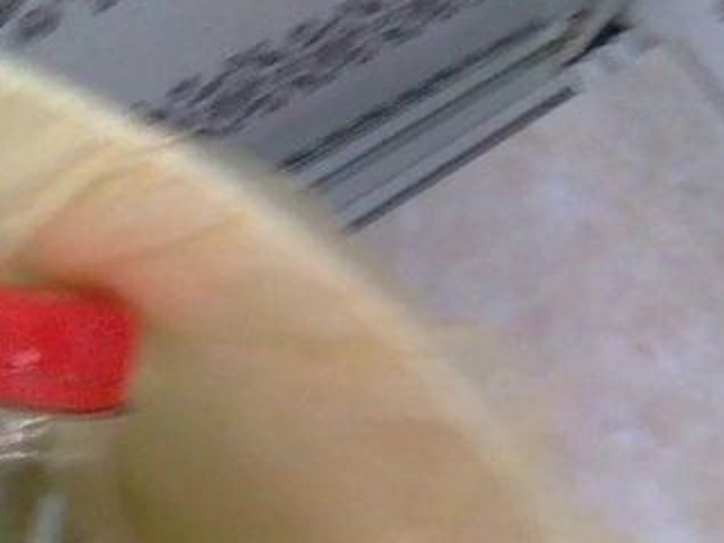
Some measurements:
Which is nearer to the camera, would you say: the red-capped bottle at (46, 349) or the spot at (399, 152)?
red-capped bottle at (46, 349)

